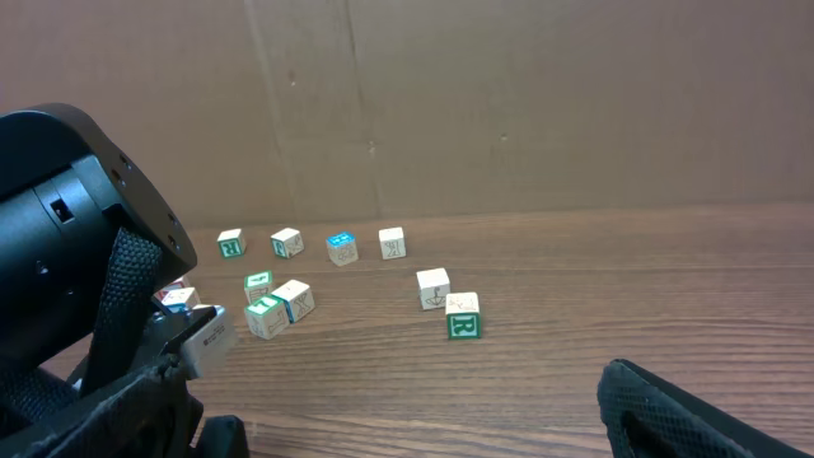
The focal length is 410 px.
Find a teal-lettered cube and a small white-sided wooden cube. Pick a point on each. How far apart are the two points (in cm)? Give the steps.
Teal-lettered cube: pixel (462, 300), depth ≈ 38.1 cm
Small white-sided wooden cube: pixel (434, 280), depth ≈ 41.9 cm
Gap across the image ≈ 2.7 cm
Depth gap = 41.9 − 38.1 = 3.8 cm
Distance = √(gap across the image² + depth gap²) = √(2.7² + 3.8²) = 4.7 cm
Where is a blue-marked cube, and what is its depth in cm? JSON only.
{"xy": [344, 253], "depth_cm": 53.5}
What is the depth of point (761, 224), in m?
0.492
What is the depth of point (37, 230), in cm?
12.1
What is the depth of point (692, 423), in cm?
6.7
